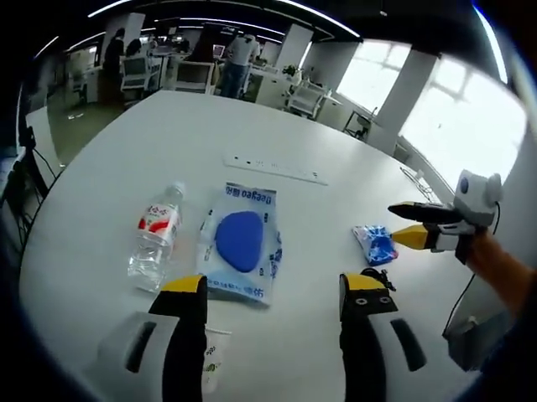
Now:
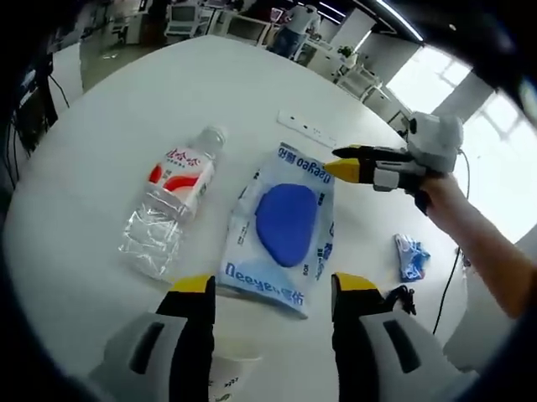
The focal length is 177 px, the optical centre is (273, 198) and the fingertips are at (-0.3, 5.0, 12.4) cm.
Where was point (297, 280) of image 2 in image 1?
[255, 280]
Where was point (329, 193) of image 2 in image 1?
[272, 211]
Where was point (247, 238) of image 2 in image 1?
[211, 256]
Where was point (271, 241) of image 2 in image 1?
[230, 256]
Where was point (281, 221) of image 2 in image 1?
[235, 240]
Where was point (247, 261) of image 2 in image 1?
[214, 271]
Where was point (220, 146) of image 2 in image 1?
[180, 197]
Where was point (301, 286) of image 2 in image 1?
[260, 283]
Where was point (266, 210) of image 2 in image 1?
[222, 235]
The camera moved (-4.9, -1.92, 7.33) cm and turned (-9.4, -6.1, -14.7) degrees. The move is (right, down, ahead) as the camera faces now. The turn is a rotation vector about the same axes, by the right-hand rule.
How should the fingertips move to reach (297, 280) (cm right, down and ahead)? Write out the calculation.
Same point in image 1: (255, 280)
Lens distortion: too large to triangulate
Depth by eye ≈ 17.9 cm
Right of the camera ≈ 2.6 cm
Down from the camera ≈ 9.0 cm
Offset = (right, down, depth) − fingertips = (2.6, 9.0, 17.9) − (-0.3, 5.0, 12.4) = (2.9, 4.0, 5.5) cm
Between the fingers? no
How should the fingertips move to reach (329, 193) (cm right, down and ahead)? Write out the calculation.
Same point in image 1: (272, 211)
Lens distortion: small
With the camera's turn undone = (272, 211) rotated by (9.4, 6.1, 14.7) degrees = (291, 184)
Shift in x = 291 − 329 = -38 px
Pixels from centre = 291 − 273 = 18 px
Depth = (focal length × move right − pixels from centre × move ahead) ÷ shift = (177 × (-4.9) − 18 × 7.33) ÷ (-38) = (-867.3 − 131.94) ÷ (-38) = -999.24 ÷ (-38) = 26.3 cm
Right of the camera ≈ 8.6 cm
Down from the camera ≈ -0.9 cm
Offset = (right, down, depth) − fingertips = (8.6, -0.9, 26.3) − (-0.3, 5.0, 12.4) = (8.9, -5.9, 13.9) cm
Between the fingers? no
